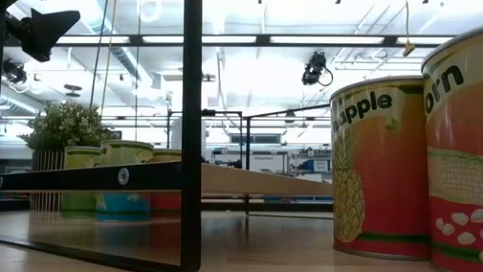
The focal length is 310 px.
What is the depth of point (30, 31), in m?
0.43
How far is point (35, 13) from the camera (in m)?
0.43
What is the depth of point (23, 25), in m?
0.43
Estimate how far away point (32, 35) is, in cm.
43.6
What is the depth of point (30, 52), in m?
0.44
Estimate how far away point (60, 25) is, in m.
0.43
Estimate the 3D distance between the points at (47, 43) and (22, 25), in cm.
3.7
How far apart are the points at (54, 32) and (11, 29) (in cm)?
5.0
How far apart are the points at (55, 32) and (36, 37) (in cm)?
3.0
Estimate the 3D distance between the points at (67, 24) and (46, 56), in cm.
6.8
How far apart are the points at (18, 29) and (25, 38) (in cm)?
1.5
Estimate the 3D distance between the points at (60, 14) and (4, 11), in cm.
6.4
